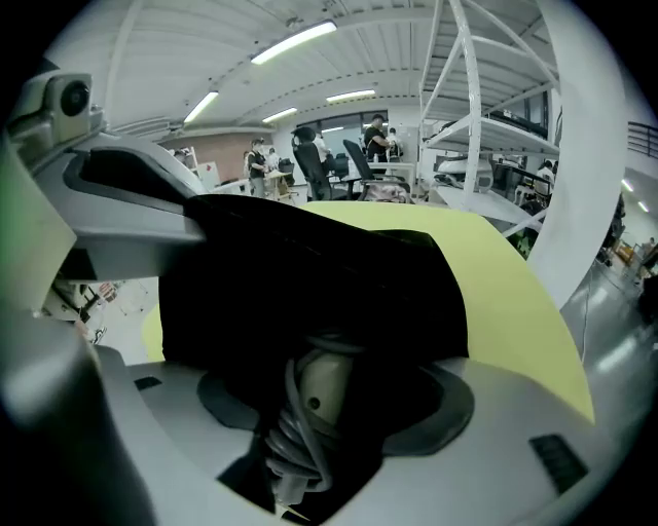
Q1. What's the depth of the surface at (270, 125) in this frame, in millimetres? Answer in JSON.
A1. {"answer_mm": 4356}

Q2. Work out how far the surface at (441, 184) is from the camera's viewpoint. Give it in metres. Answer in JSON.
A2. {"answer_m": 0.955}

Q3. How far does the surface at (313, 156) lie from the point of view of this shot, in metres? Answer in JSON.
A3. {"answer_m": 1.199}

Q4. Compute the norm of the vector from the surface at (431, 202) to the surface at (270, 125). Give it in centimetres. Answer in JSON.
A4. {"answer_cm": 595.9}

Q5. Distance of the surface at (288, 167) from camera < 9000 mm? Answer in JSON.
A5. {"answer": true}

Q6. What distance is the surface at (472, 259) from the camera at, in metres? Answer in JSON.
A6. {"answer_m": 0.212}

